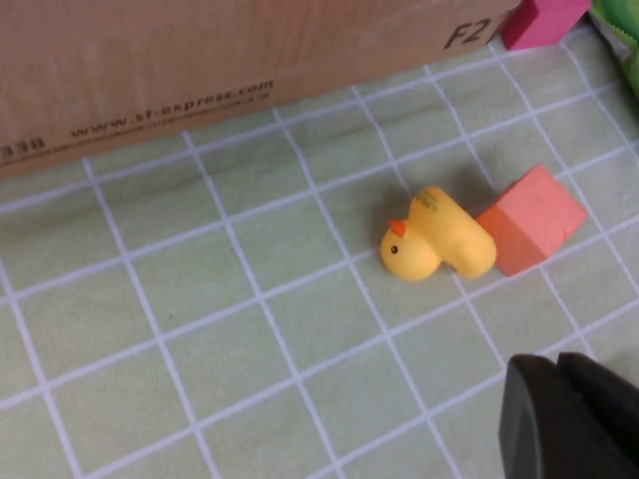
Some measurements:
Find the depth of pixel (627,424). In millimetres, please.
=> 87 millimetres.
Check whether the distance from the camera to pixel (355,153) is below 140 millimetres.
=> Nope.
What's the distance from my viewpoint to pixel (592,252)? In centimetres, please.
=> 33.5 centimetres.
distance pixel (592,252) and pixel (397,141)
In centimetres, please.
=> 12.4 centimetres.
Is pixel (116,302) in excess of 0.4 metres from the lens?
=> Nope.
